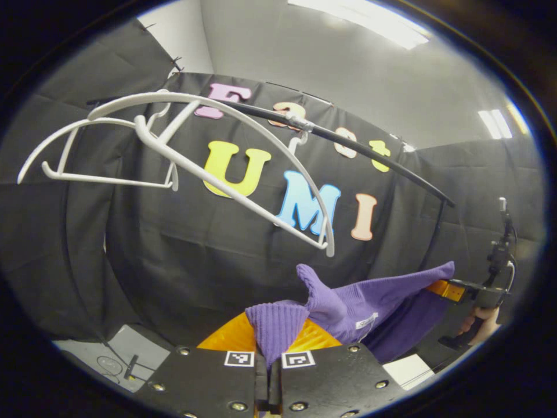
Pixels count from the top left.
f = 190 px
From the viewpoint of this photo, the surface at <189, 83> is 85.2 cm away.
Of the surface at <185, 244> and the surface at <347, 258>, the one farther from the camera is the surface at <347, 258>.
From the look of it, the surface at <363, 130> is 125.4 cm from the camera.
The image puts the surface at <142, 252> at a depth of 73.7 cm.
